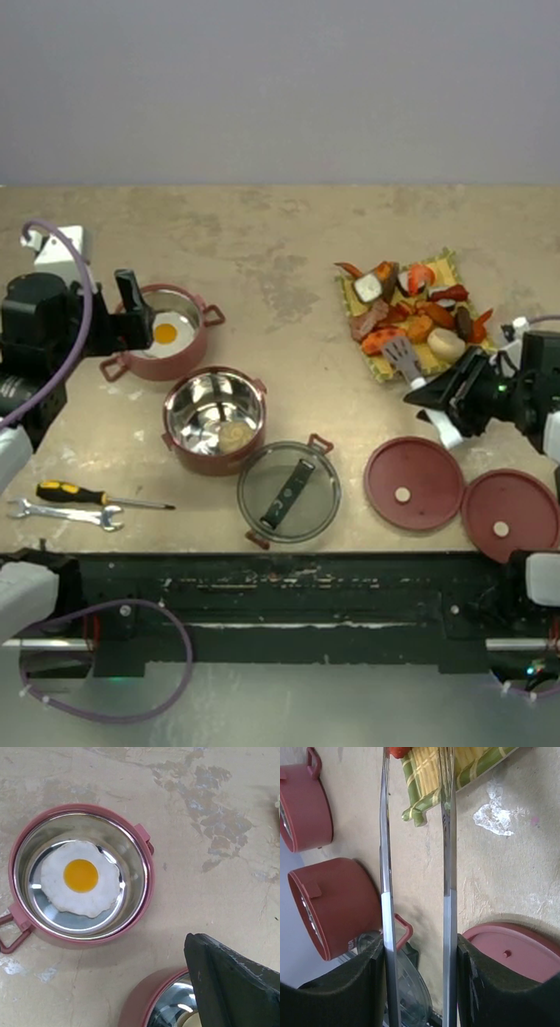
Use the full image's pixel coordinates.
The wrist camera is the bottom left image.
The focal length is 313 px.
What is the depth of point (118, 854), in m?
0.363
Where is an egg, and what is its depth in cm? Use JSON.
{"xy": [81, 877], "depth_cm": 35.9}
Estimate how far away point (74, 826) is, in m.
0.338
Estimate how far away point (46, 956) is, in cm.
33.8
